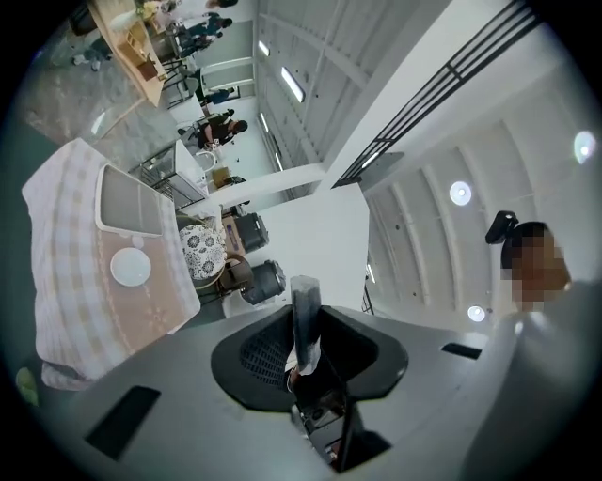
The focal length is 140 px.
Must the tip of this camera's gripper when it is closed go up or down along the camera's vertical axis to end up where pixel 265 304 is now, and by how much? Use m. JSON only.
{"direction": "down", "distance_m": 1.090}

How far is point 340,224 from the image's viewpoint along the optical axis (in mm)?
3082

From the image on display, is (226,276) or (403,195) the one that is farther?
(403,195)

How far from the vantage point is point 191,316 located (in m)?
0.479

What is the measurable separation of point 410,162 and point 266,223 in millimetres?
3978

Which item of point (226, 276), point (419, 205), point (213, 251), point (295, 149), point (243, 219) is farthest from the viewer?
point (419, 205)

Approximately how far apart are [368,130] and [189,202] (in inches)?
92.00

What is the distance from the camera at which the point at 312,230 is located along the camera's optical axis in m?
2.928

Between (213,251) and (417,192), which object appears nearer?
(213,251)

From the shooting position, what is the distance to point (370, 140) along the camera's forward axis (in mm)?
1530

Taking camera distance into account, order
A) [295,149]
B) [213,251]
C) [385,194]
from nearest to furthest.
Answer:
[213,251] → [295,149] → [385,194]

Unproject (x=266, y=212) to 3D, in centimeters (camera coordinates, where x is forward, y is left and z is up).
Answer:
(274.9, 74.6, 51.3)

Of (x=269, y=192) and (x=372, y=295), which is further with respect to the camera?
(x=372, y=295)

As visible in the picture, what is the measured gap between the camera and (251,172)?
16.789 ft

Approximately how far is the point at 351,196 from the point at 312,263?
5.957 ft

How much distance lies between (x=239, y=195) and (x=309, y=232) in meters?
1.545

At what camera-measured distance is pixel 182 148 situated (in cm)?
108.5

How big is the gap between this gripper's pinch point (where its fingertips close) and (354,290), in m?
3.346

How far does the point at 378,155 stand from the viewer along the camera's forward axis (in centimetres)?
240.2

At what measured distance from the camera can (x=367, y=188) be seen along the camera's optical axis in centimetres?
471.1

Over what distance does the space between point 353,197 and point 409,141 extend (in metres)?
1.845

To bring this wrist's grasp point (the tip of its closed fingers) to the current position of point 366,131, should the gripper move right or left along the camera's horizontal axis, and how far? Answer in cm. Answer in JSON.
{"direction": "right", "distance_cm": 69.2}

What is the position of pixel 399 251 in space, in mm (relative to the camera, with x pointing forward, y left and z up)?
(5572, -4185, -569)

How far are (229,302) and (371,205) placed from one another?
21.453 feet

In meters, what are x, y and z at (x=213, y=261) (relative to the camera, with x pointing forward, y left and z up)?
(0.900, 0.637, -0.165)

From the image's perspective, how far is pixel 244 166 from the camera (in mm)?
5058

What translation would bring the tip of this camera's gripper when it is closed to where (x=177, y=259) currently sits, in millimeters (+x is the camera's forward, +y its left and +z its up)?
(420, 600, -47)
